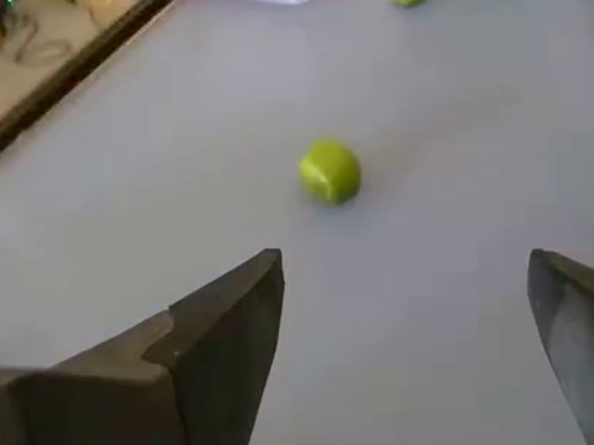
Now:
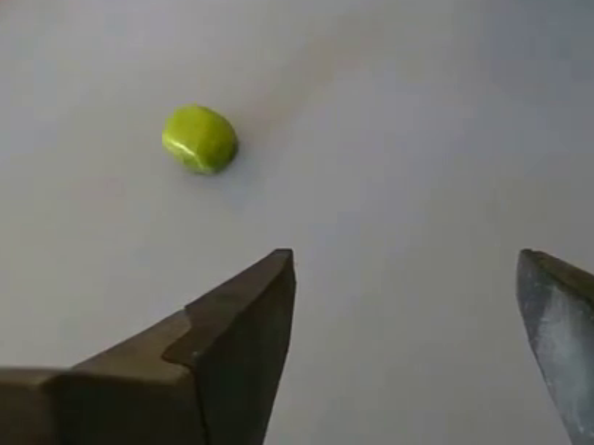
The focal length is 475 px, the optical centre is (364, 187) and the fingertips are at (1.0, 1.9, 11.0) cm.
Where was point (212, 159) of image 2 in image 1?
[340, 190]
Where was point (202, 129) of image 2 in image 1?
[338, 160]
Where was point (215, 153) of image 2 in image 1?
[344, 185]
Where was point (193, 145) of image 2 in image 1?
[328, 174]
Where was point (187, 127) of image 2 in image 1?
[326, 156]
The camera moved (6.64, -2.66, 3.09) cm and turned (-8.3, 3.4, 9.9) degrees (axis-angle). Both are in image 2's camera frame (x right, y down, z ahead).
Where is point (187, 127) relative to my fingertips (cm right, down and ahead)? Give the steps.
Match in image 1: (326, 156)
Lens distortion: small
With the camera's turn undone = (326, 156) rotated by (8.3, -3.4, -9.9) degrees = (286, 95)
Disparity in x = 286 − 187 = 99 px
Pixels from centre = 286 − 364 = -78 px
Depth = (focal length × move right − pixels from centre × move ahead) ÷ disparity = (475 × 6.64 − (-78) × 3.09) ÷ 99 = (3154 − (-241.02)) ÷ 99 = 3395.02 ÷ 99 = 34.3 cm
Right of the camera = (x − centre x) × depth ÷ focal length = (187 − 364) × 34.3 ÷ 475 = -12.8 cm
Down from the camera = (y − centre y) × depth ÷ focal length = (127 − 187) × 34.3 ÷ 475 = -4.3 cm
Offset = (right, down, depth) − fingertips = (-12.8, -4.3, 34.3) − (1.0, 1.9, 11.0) = (-13.8, -6.2, 23.3) cm
Between the fingers? no
